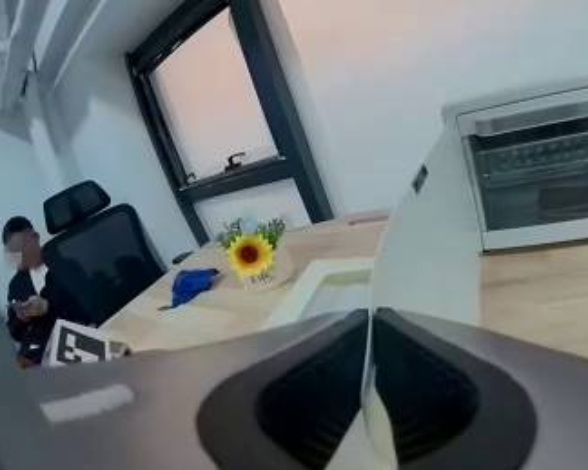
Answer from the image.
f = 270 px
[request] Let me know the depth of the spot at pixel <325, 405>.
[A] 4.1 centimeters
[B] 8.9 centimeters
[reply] [B]
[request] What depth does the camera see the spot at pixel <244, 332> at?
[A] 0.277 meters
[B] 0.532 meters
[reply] [B]
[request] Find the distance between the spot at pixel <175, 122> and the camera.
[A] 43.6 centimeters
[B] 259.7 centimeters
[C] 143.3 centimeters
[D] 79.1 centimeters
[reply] [C]
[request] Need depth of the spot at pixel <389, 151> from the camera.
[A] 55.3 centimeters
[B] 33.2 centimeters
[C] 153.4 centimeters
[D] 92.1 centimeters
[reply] [D]
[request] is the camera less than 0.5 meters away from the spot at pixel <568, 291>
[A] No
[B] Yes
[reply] [B]
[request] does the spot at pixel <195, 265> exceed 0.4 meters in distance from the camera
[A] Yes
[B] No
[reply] [A]
